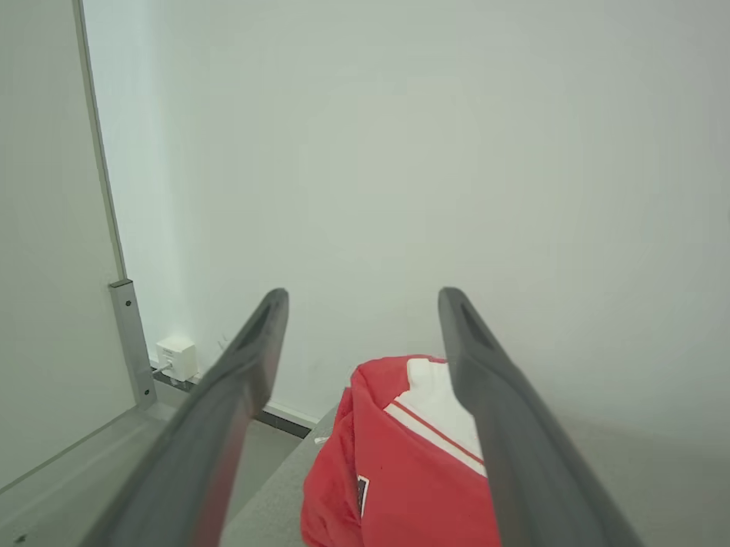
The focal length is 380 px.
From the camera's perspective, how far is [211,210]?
0.797 m

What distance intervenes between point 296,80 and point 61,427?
0.793 metres

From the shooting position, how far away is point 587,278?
53.0 cm

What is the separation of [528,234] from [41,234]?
802mm

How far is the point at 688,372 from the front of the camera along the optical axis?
0.501 m

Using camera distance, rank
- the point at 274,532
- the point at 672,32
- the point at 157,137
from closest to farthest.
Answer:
the point at 274,532 → the point at 672,32 → the point at 157,137

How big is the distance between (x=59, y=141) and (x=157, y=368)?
1.955 ft

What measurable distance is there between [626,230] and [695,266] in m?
0.094

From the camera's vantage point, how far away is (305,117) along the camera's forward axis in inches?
25.82

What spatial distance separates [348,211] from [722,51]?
0.521 meters

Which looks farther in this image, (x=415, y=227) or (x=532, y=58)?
(x=415, y=227)

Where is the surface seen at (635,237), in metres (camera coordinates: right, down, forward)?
(0.358, -0.047, 0.495)

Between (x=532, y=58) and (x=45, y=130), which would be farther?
(x=45, y=130)

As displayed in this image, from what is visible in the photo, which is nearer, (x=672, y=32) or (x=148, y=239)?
(x=672, y=32)

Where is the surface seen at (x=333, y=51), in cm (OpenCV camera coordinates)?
(-5.1, -35.7, 60.8)

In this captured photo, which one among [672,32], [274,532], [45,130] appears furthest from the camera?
[45,130]

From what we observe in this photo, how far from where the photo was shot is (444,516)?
23.6 centimetres

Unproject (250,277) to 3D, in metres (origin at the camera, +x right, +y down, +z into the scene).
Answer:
(-0.244, 0.009, 0.793)

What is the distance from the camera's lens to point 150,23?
2.457ft

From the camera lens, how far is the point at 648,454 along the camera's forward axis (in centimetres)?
37.8

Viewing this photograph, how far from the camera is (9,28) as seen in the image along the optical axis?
551mm

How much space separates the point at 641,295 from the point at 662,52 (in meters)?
0.301

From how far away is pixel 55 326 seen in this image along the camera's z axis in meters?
0.662
